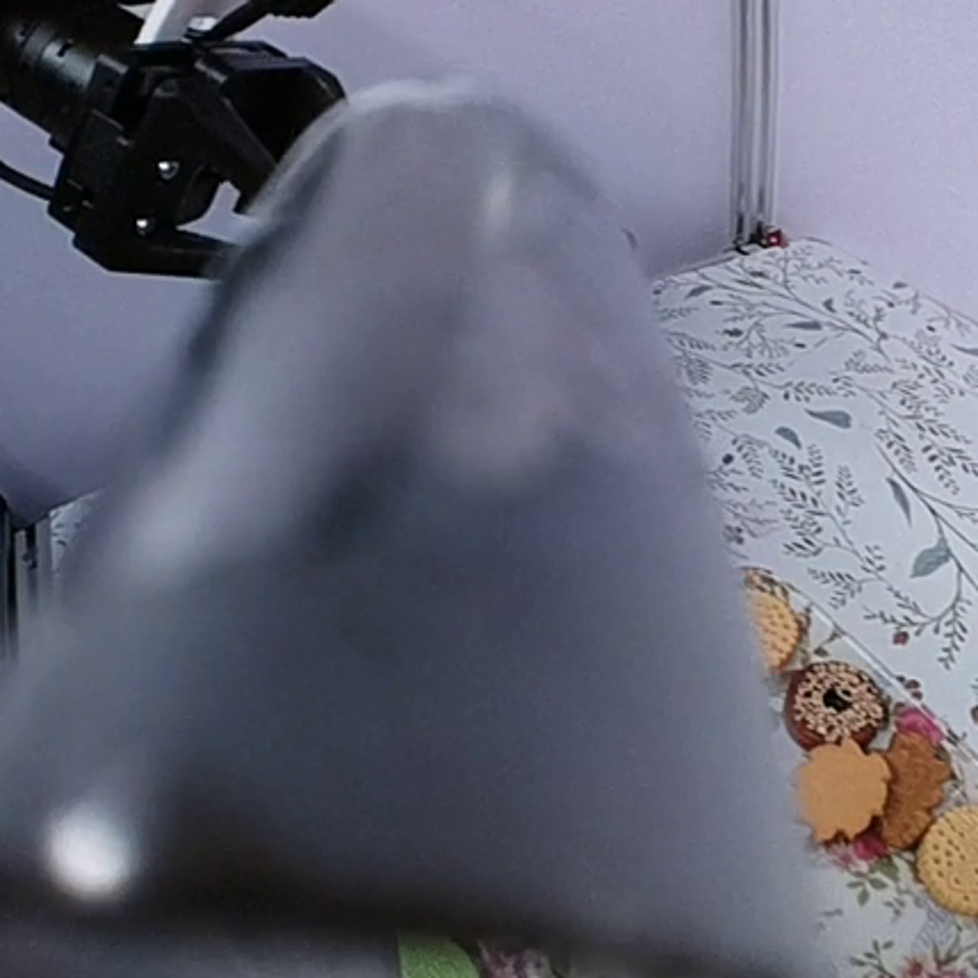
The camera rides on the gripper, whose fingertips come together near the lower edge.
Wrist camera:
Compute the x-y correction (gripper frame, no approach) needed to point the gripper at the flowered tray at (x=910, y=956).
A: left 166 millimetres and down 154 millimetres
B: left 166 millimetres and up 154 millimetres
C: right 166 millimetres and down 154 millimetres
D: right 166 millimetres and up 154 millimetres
C

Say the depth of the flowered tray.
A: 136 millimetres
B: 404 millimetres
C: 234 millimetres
C

